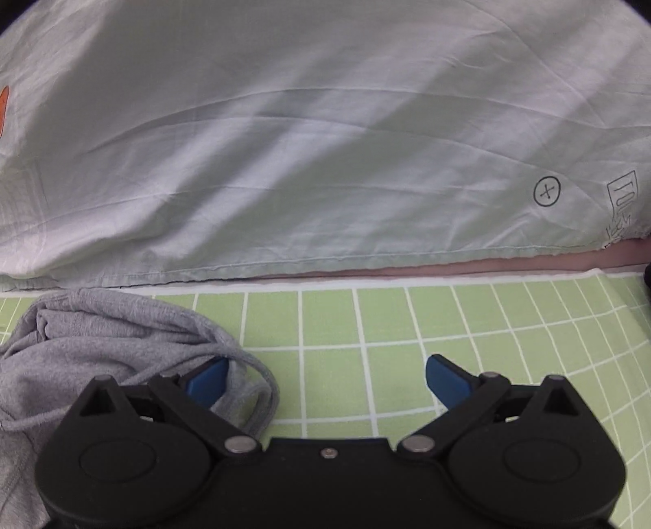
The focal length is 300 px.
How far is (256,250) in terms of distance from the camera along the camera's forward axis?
0.676ft

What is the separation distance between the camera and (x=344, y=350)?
7.25 inches

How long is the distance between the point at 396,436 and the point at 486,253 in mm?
156

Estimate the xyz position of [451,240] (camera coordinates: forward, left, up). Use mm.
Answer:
(211, -88, 31)

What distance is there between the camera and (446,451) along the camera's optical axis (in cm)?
5.5

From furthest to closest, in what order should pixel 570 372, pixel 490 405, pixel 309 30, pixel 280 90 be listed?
pixel 570 372, pixel 280 90, pixel 309 30, pixel 490 405

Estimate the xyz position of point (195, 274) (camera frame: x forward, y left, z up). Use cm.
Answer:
(20.9, 10.2, 0.7)

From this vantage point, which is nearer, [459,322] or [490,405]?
[490,405]

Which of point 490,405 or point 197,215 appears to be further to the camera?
point 197,215

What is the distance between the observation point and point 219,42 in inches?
4.66

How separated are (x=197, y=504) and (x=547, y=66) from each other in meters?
0.26

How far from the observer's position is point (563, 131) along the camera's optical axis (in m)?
0.15

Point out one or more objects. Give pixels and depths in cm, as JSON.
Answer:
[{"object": "sweatshirt", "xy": [101, 342], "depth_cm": 13.4}, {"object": "pink strip", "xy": [570, 265], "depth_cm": 23.4}]

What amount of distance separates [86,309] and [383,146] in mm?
216

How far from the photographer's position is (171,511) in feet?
0.11

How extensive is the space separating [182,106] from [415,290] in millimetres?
202

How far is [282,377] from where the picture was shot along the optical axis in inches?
6.71

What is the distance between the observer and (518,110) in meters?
0.15
